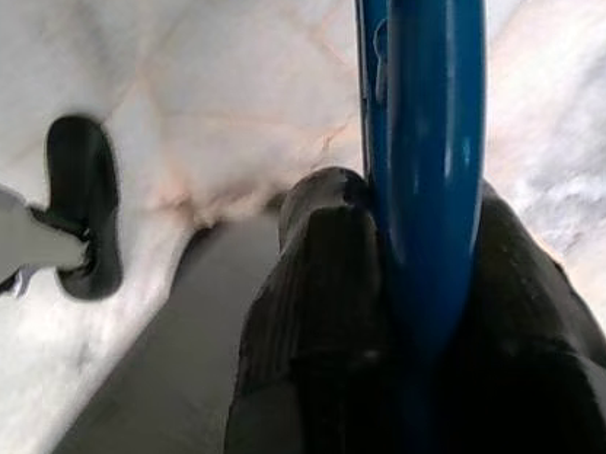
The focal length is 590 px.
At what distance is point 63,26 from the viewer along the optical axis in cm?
58.7

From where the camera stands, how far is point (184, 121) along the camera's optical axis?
59.9 centimetres

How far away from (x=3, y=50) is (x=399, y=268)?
2.094 ft

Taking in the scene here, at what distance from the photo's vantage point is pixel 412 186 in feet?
0.192

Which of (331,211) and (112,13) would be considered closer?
(331,211)

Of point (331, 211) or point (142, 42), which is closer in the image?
point (331, 211)

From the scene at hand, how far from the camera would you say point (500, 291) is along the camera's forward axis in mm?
61

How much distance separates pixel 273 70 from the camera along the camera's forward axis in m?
0.586

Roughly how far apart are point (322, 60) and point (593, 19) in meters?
0.270

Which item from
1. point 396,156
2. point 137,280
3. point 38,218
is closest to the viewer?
point 396,156

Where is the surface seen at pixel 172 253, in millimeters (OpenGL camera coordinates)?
(-136, -28, -625)

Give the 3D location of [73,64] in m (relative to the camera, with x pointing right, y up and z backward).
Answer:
(-0.227, 0.162, -0.593)

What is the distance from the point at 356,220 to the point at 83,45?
592 millimetres

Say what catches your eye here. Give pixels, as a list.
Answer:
- blue hanger (423,109)

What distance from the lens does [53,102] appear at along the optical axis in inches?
23.64

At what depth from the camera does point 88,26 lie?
0.586m

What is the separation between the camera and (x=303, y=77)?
0.585 meters

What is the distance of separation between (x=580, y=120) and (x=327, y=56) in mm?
264
